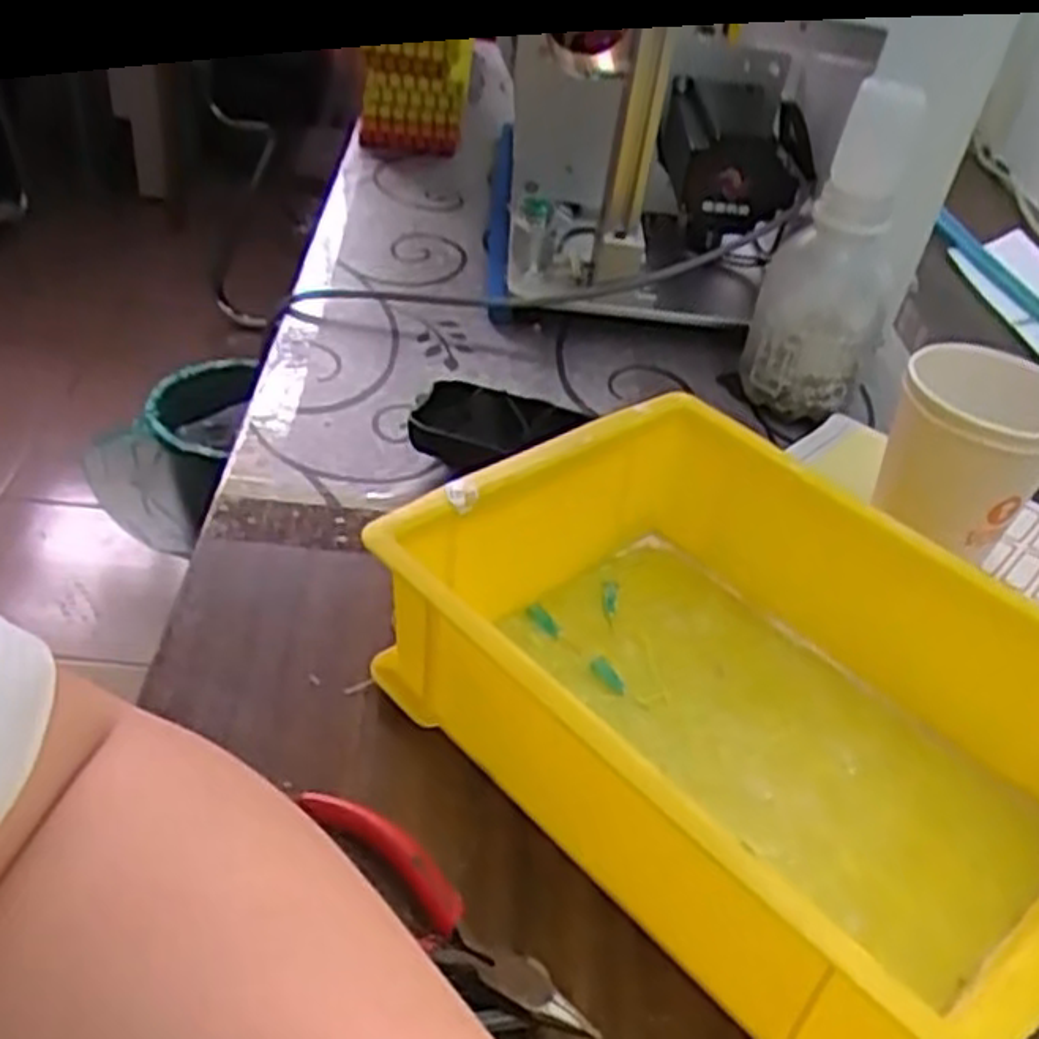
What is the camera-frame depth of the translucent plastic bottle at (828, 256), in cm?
55.6
